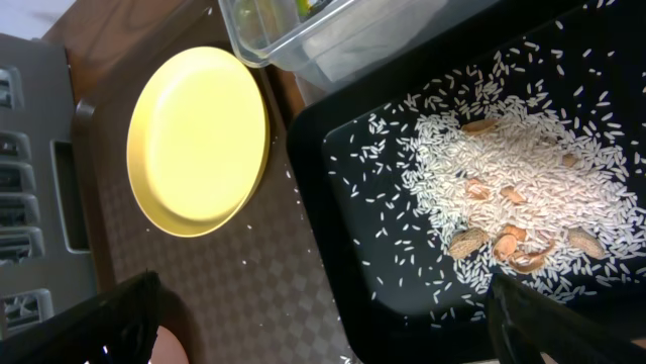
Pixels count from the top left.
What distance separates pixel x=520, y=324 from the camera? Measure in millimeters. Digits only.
82

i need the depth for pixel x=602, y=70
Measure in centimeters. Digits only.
19.1

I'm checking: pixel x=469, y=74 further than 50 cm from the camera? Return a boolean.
False

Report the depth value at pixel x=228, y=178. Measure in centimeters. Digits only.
31.0

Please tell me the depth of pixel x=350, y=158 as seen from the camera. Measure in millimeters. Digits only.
260

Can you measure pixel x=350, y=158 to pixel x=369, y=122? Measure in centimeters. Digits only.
3.1

